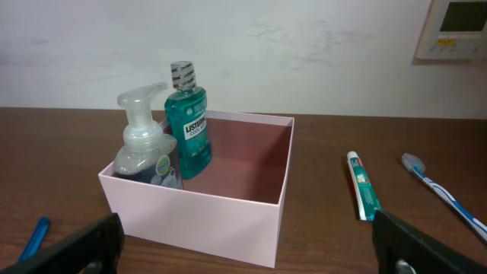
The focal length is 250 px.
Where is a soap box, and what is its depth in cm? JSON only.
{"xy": [215, 218], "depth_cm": 24.1}
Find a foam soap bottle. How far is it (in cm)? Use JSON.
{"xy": [146, 164], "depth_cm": 26.4}
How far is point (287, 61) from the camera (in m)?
0.56
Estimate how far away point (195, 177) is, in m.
0.40
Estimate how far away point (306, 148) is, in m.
0.48
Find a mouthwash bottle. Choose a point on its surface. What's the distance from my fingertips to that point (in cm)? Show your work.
Where the fingertips would meet: at (240, 226), depth: about 9.5 cm
Mouthwash bottle: at (185, 106), depth: about 33.6 cm
Ahead = object depth - fingertip depth = 33.6 - 9.5 = 24.1 cm
Right of the fingertips: about -7.6 cm
Down from the fingertips: about -7.5 cm
Distance = sqrt(ahead^2 + right^2 + down^2) = sqrt(24.1^2 + (-7.6)^2 + (-7.5)^2) = 26.4 cm
